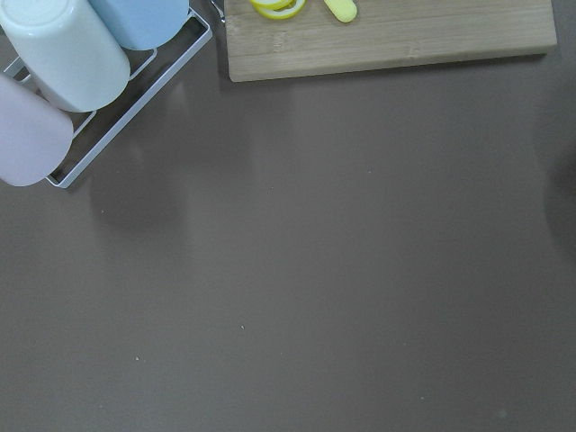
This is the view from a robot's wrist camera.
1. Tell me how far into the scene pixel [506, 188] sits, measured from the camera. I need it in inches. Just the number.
16.5
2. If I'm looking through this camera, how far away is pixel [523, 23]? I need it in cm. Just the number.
41.5
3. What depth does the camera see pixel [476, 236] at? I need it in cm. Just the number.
41.6
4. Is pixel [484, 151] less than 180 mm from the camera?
no
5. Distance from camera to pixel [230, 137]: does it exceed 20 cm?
yes
